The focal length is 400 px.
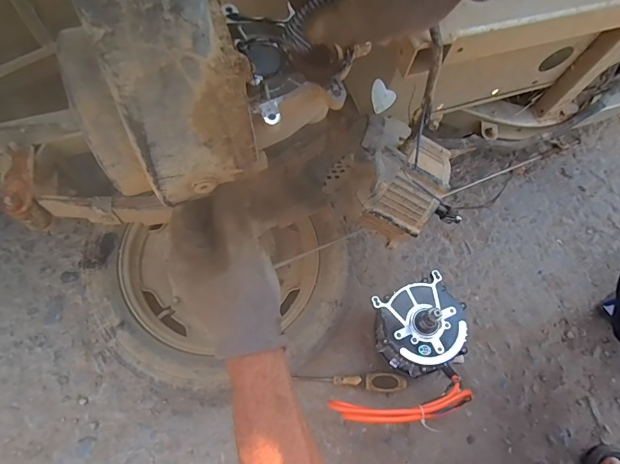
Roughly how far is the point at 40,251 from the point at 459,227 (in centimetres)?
81.2

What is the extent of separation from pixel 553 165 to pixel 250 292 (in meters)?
0.805

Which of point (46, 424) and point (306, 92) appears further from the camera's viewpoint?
point (46, 424)

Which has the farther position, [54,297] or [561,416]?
[54,297]

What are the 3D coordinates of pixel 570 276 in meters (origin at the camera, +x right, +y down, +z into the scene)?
(0.496, 0.085, 0.752)

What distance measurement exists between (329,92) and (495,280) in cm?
58.8

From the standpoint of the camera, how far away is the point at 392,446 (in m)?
0.635

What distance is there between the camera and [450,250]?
777mm

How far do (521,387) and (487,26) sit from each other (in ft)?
1.901

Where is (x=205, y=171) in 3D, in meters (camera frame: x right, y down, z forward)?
(-0.073, -0.042, 0.284)

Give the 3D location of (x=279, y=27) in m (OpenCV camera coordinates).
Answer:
(-0.024, -0.163, 0.328)

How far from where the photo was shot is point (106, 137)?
262mm

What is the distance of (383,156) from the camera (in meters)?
0.461

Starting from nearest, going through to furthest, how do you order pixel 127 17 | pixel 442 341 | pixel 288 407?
pixel 127 17 < pixel 288 407 < pixel 442 341

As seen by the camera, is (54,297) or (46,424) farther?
(54,297)

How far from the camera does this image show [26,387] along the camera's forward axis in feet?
2.237

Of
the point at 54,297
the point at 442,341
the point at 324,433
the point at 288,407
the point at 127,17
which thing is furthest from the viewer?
the point at 54,297

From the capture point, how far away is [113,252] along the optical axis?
0.662m

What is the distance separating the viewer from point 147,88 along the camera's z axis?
0.232 m

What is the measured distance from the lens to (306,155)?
0.642 metres

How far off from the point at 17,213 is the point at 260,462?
1.625 feet

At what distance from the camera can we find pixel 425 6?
0.713 ft

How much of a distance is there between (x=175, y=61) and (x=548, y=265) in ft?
2.518
